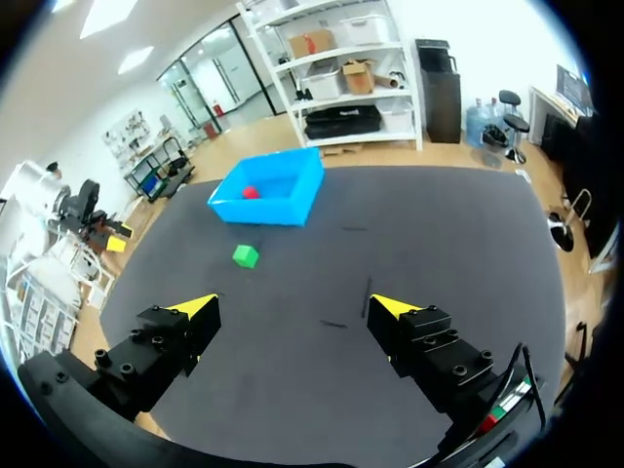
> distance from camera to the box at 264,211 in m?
0.39 m
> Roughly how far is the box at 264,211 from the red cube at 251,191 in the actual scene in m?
0.11 m
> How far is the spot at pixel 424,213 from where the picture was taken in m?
0.31 m
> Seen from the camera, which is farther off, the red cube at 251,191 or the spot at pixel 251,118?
The spot at pixel 251,118
